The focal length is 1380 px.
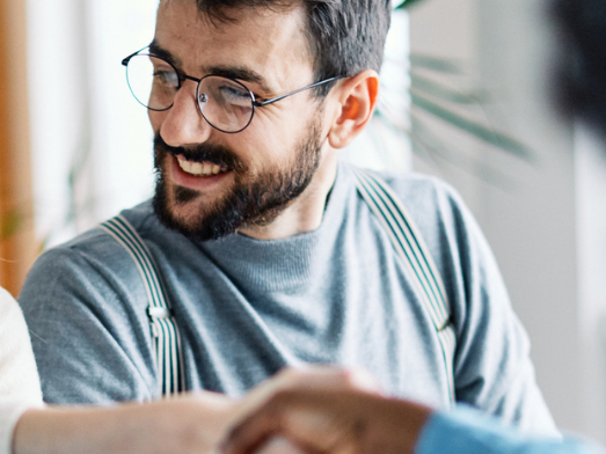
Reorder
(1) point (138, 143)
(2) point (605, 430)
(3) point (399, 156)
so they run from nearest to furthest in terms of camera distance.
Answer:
(2) point (605, 430) < (3) point (399, 156) < (1) point (138, 143)

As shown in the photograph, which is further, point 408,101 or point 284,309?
point 408,101

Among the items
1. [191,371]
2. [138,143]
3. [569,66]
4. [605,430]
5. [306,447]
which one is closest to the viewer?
[569,66]

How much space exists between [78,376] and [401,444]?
0.81 meters

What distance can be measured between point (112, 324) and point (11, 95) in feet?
11.4

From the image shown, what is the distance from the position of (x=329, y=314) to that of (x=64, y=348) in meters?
0.37

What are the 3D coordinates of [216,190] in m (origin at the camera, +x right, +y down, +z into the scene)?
(-0.11, -0.05, 1.72)

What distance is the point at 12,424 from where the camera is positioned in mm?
929

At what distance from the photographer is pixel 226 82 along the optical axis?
1745 mm

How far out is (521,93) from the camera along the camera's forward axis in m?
2.46

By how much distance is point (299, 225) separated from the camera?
1.82m

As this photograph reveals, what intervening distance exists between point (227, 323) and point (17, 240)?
3.31 m

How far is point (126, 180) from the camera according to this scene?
4.55 meters

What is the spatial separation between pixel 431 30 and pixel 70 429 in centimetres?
181

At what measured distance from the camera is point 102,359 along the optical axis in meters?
1.57

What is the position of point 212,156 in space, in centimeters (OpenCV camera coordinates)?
(-11, -9, 174)

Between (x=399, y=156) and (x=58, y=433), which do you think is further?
(x=399, y=156)

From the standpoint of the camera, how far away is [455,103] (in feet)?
7.86

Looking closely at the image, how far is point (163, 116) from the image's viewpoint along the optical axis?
5.74ft

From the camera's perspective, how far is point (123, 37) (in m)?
4.62

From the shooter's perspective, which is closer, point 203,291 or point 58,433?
point 58,433

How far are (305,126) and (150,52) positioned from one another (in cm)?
22

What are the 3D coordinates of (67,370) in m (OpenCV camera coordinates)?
(-0.27, 0.16, 1.56)
